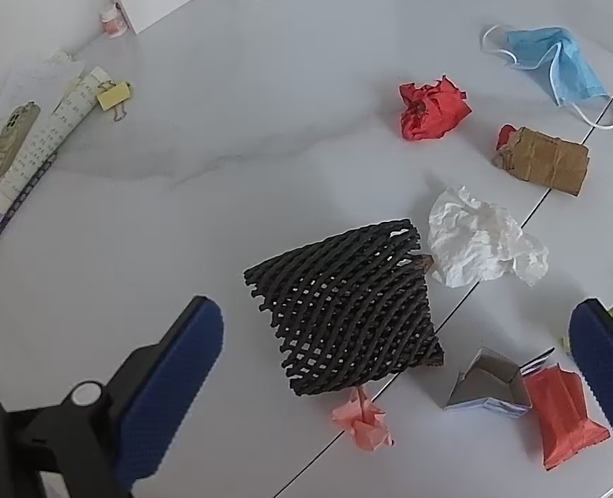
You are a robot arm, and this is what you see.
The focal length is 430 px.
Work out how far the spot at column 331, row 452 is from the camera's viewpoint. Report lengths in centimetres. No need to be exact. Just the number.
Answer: 31
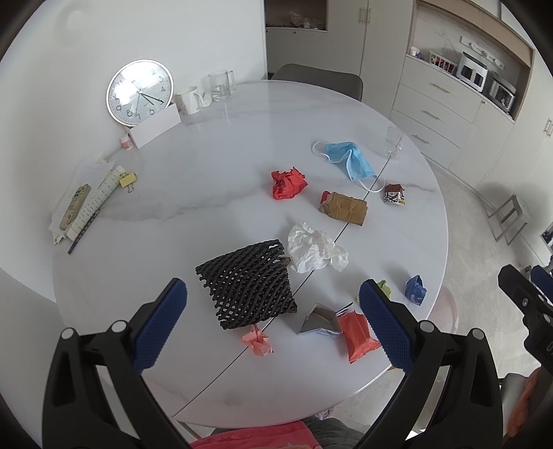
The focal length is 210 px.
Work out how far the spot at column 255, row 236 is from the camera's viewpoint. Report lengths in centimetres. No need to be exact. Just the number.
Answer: 40
